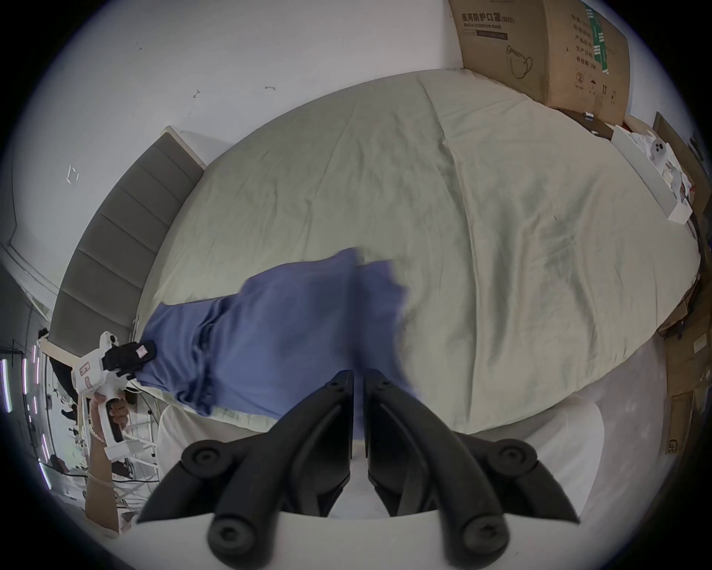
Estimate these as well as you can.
the spot at pixel column 349, row 111 distance from lens: 479mm
depth reading for the spot at pixel column 221, row 163: 744mm
viewer distance to the spot at pixel column 340, row 169: 337mm
measured depth of the spot at pixel column 241, row 222: 377mm
distance from camera to the spot at pixel column 494, row 140: 259mm
